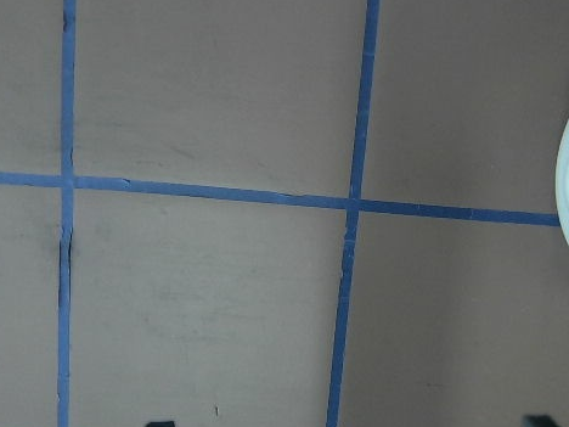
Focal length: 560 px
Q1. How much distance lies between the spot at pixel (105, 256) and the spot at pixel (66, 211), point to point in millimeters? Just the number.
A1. 50

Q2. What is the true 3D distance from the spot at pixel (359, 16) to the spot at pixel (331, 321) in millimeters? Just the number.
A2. 252

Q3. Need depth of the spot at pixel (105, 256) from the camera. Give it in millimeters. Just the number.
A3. 485

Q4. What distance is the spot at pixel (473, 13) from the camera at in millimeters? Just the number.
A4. 442

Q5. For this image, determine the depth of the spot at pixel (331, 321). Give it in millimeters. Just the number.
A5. 481

